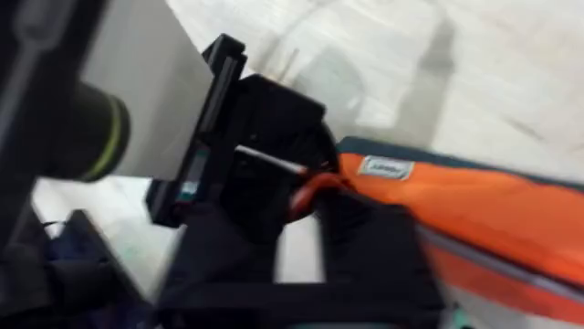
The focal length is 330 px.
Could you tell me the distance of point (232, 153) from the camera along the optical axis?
0.635 ft

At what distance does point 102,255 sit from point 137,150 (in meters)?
0.377

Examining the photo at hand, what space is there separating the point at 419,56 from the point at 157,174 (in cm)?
24.4

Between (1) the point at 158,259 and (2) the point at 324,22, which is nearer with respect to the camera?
(2) the point at 324,22

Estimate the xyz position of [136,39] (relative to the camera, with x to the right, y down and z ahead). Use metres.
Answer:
(-0.048, -0.036, 0.100)

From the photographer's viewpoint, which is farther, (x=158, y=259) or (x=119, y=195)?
(x=119, y=195)

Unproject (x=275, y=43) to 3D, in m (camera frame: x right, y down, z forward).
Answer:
(-0.023, -0.126, 0.363)

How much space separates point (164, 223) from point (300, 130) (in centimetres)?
10.0

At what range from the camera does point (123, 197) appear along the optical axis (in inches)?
17.38

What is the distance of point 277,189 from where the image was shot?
0.698 feet

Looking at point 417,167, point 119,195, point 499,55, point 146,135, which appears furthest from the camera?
point 119,195

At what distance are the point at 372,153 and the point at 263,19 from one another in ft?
0.655

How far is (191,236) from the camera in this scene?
0.359ft

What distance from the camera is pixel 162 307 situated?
0.255ft

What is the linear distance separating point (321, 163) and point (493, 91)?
157 mm

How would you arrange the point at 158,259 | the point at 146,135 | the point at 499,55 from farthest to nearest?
1. the point at 158,259
2. the point at 499,55
3. the point at 146,135

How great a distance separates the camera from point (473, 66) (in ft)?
0.914

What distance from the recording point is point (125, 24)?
0.301ft

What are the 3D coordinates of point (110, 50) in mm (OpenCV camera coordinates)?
(-49, -29, 88)

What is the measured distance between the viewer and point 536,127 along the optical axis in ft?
0.840

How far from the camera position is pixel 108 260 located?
1.397 feet

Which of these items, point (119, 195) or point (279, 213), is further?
point (119, 195)

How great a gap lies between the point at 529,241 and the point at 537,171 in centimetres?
10.2
